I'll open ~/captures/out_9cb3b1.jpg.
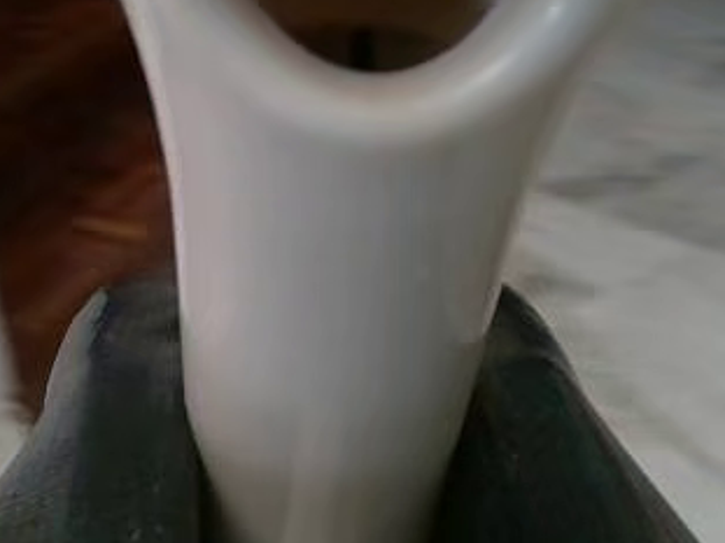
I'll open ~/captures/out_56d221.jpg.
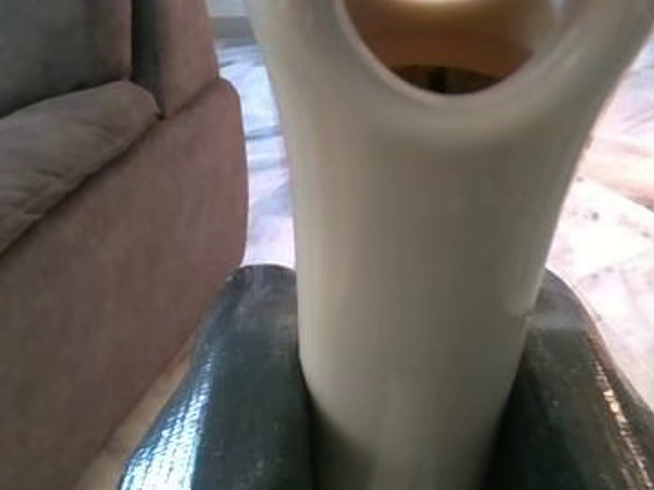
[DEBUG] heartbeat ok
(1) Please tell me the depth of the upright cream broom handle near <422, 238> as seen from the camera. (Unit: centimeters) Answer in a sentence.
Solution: The camera sees the upright cream broom handle near <422, 238> at a depth of 5.8 centimeters.
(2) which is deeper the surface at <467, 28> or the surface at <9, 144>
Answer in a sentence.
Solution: As for the surface at <467, 28> and the surface at <9, 144>, the farther away is the surface at <9, 144>.
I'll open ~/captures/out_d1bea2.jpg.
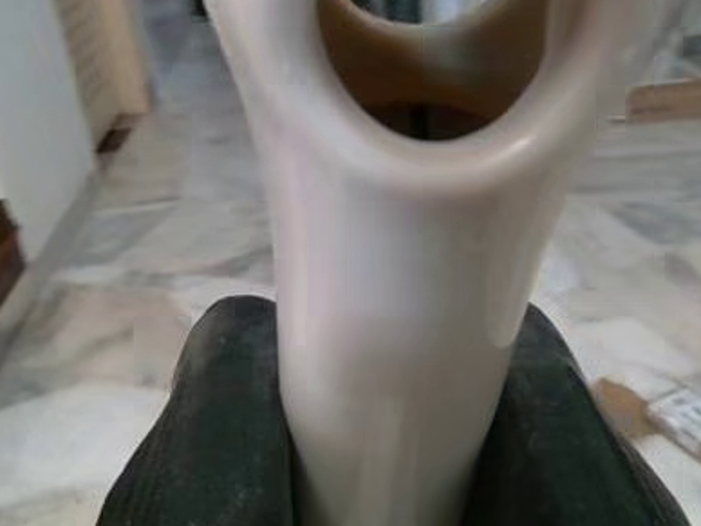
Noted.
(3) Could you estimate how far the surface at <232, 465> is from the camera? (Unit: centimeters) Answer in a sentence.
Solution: In camera coordinates, the surface at <232, 465> has a depth of 6.0 centimeters.
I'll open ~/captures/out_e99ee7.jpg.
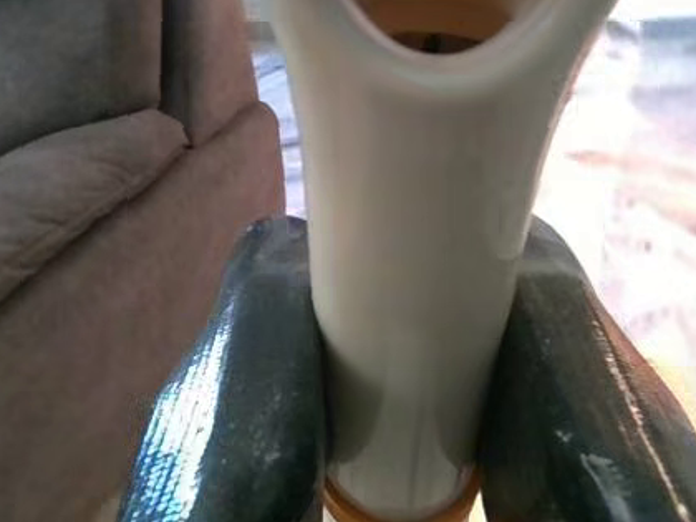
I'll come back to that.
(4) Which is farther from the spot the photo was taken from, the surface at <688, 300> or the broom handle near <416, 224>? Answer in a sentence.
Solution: Given the surface at <688, 300> and the broom handle near <416, 224>, the farther one from the lens is the surface at <688, 300>.
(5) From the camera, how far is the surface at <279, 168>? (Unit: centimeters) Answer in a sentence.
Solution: Seen from the camera, the surface at <279, 168> lies at a depth of 113.4 centimeters.
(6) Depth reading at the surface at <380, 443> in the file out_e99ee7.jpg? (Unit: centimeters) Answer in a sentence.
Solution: The camera sees the surface at <380, 443> in the file out_e99ee7.jpg at a depth of 7.9 centimeters.
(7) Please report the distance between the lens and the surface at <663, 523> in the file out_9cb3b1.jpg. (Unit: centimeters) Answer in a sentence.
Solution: Along the camera's viewing axis, the surface at <663, 523> in the file out_9cb3b1.jpg is 6.7 centimeters out.
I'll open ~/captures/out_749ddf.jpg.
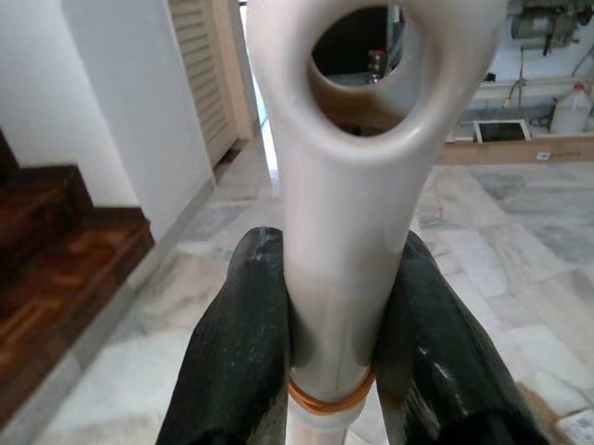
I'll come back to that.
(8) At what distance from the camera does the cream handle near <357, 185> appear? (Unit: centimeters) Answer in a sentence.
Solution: From the lens, the cream handle near <357, 185> is about 5.5 centimeters away.
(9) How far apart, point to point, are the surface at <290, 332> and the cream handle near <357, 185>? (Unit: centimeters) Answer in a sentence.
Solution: The cream handle near <357, 185> lies at a distance from the surface at <290, 332> of about 3.8 centimeters.
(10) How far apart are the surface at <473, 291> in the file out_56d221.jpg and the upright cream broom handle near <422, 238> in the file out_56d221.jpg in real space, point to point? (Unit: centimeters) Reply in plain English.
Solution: Straight-line distance, the surface at <473, 291> in the file out_56d221.jpg to the upright cream broom handle near <422, 238> in the file out_56d221.jpg: 0.7 centimeters.
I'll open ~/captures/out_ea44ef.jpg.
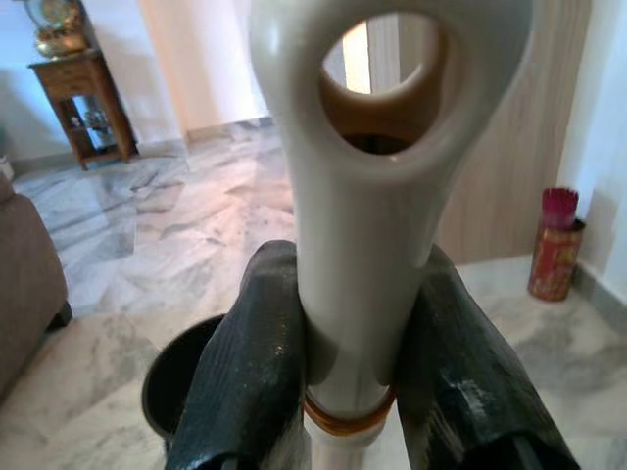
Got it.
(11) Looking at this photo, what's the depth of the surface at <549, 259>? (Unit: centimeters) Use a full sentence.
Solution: The distance between the camera and the surface at <549, 259> comes out to 102.2 centimeters.
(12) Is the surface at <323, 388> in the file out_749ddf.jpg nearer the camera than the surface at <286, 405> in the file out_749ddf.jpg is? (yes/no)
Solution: no
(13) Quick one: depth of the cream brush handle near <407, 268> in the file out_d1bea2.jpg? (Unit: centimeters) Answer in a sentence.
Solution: Judging by eye, the cream brush handle near <407, 268> in the file out_d1bea2.jpg is 5.6 centimeters from the camera.
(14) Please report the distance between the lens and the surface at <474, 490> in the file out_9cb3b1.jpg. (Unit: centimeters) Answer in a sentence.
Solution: The camera is separated from the surface at <474, 490> in the file out_9cb3b1.jpg by 6.9 centimeters.
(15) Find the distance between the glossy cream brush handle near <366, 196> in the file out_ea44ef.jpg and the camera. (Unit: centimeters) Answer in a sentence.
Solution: The range from the camera to the glossy cream brush handle near <366, 196> in the file out_ea44ef.jpg is 6.2 centimeters.
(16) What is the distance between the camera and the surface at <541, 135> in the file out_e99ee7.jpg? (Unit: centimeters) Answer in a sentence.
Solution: The distance between the camera and the surface at <541, 135> in the file out_e99ee7.jpg comes out to 5.9 centimeters.
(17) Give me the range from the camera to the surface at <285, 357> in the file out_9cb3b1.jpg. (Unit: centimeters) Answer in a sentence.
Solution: In camera coordinates, the surface at <285, 357> in the file out_9cb3b1.jpg has a depth of 6.0 centimeters.
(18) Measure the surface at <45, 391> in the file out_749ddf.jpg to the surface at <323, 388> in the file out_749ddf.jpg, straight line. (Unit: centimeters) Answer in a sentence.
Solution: Taking depth into account, the surface at <45, 391> in the file out_749ddf.jpg and the surface at <323, 388> in the file out_749ddf.jpg are 109.2 centimeters apart.
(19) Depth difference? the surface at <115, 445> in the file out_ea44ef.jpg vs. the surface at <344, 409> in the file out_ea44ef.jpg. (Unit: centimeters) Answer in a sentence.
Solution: The difference in camera distance, the surface at <115, 445> in the file out_ea44ef.jpg minus the surface at <344, 409> in the file out_ea44ef.jpg, is 83.3 centimeters.
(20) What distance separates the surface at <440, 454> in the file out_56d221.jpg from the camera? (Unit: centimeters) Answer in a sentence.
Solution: Judging by eye, the surface at <440, 454> in the file out_56d221.jpg is 7.0 centimeters from the camera.
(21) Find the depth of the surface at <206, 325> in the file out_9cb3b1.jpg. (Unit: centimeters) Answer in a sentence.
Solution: From the lens, the surface at <206, 325> in the file out_9cb3b1.jpg is about 6.2 centimeters away.
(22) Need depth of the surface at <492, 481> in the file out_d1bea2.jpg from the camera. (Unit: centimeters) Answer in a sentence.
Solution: The distance from the camera to the surface at <492, 481> in the file out_d1bea2.jpg is 7.1 centimeters.
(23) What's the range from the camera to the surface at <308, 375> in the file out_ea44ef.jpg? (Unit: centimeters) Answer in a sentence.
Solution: The camera depth at the surface at <308, 375> in the file out_ea44ef.jpg is 7.2 centimeters.
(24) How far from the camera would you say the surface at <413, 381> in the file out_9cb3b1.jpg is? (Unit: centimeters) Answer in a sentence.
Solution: The distance between the lens and the surface at <413, 381> in the file out_9cb3b1.jpg is 6.4 centimeters.
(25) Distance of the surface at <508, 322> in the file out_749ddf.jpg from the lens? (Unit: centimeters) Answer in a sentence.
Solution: The image puts the surface at <508, 322> in the file out_749ddf.jpg at a depth of 100.5 centimeters.
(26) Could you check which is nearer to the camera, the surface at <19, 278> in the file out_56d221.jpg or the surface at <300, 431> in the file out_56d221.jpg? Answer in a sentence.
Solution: Comparing the surface at <19, 278> in the file out_56d221.jpg with the surface at <300, 431> in the file out_56d221.jpg, the nearer to the camera is the surface at <300, 431> in the file out_56d221.jpg.
